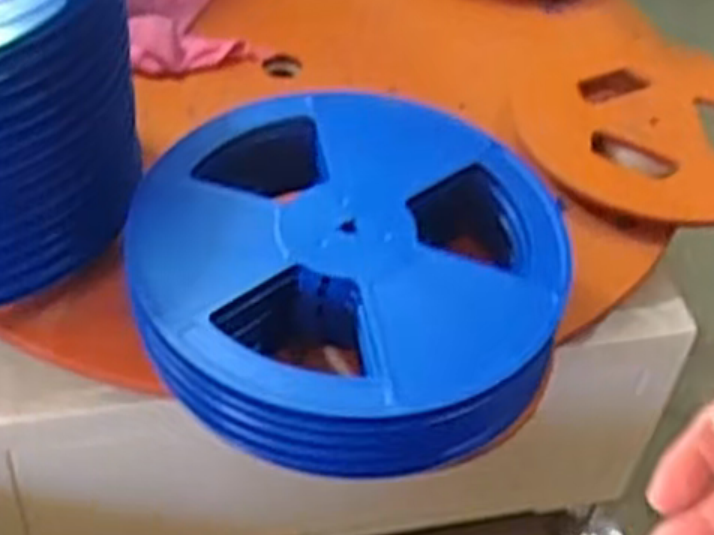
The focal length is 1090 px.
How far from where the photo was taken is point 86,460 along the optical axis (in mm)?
1022

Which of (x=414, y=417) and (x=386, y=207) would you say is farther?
(x=386, y=207)

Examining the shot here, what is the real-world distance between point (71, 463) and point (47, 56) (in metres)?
0.435

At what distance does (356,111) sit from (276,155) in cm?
7.6

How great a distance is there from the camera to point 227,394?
71.1 cm

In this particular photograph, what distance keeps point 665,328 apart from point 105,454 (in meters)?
0.548

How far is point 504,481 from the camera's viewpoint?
47.76 inches

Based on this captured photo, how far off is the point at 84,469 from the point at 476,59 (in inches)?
24.49

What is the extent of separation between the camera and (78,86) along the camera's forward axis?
0.791 metres

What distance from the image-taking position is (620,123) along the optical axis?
1.108m

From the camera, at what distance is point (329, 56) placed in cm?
123.6

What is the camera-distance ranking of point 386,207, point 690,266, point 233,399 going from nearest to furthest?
point 233,399, point 386,207, point 690,266

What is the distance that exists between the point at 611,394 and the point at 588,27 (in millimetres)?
419

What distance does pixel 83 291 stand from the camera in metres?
0.891

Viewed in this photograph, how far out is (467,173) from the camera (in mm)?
869

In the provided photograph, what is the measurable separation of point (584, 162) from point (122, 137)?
0.447 meters

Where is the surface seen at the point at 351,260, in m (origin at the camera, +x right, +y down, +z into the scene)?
(-0.004, -0.006, 0.789)

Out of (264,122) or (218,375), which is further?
(264,122)

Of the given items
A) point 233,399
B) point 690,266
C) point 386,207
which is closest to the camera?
point 233,399

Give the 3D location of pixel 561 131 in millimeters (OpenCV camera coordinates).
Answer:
(205, -139, 1098)

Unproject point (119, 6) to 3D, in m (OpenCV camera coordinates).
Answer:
(-0.186, -0.204, 0.826)

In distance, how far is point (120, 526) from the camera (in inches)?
43.82
